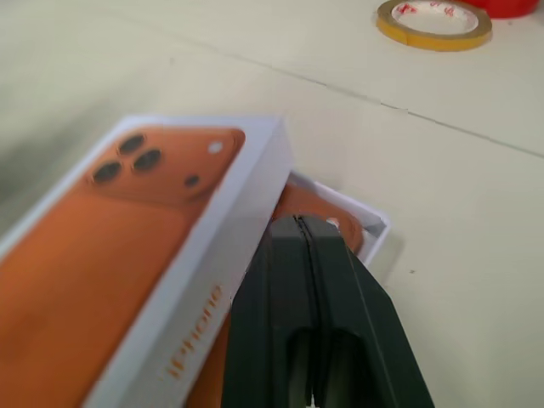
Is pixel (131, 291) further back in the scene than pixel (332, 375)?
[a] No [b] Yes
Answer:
[b] Yes
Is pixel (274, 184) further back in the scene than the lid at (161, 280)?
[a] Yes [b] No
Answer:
[a] Yes
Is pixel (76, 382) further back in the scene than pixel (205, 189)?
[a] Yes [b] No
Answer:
[b] No
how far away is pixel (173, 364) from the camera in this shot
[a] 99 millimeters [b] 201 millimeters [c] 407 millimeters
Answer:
[a] 99 millimeters
